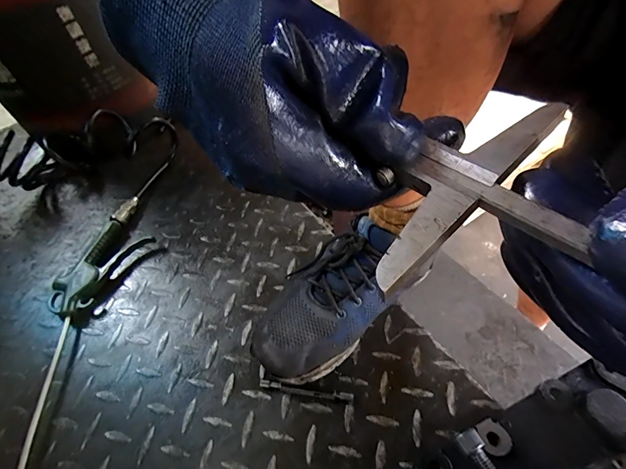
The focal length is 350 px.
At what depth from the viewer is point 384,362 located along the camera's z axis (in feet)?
1.15

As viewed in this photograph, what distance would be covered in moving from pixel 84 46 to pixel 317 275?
492 mm

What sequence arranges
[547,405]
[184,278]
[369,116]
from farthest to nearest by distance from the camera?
[184,278]
[547,405]
[369,116]

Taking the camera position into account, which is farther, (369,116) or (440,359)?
(440,359)

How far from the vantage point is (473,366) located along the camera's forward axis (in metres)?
0.61

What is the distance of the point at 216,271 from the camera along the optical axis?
44.3 centimetres

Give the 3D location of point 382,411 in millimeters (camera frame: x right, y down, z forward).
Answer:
(65, 165, 323)

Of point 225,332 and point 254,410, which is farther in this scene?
point 225,332

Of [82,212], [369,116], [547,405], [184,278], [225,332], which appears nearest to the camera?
[369,116]

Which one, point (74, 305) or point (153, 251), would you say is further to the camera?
point (153, 251)

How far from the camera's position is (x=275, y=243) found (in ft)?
1.53

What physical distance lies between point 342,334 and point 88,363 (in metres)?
0.28

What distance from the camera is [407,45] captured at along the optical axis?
7.71 inches

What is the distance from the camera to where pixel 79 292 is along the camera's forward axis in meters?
0.42

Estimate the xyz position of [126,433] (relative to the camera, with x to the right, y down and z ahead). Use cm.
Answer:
(-17.8, 19.0, 32.9)

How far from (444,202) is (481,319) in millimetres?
645

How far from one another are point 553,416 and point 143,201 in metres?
0.57

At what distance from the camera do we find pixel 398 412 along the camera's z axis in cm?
32.1

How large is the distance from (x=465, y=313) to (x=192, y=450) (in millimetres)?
555

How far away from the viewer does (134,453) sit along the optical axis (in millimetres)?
318

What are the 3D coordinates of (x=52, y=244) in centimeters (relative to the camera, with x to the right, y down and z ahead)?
(-37.5, 1.5, 49.9)

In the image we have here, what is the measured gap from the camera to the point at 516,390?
58.7cm

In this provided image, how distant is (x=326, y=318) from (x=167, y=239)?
0.28 metres
